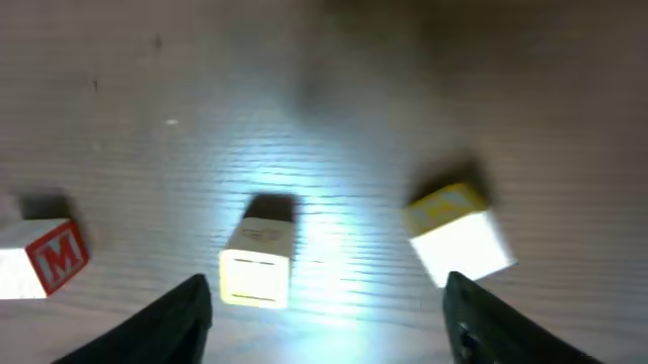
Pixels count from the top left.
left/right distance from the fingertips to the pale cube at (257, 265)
Left by 29 millimeters.
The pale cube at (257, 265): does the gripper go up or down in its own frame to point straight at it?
Down.
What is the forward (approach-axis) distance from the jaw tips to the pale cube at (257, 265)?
Approximately 46 millimeters.
